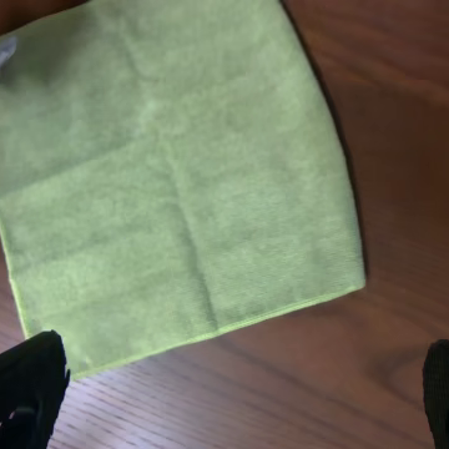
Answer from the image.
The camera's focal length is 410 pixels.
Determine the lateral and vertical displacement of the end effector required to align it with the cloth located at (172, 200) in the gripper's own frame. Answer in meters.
Left by 0.058 m and down by 0.049 m
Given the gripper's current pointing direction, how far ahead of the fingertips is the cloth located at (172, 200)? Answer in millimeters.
235 mm
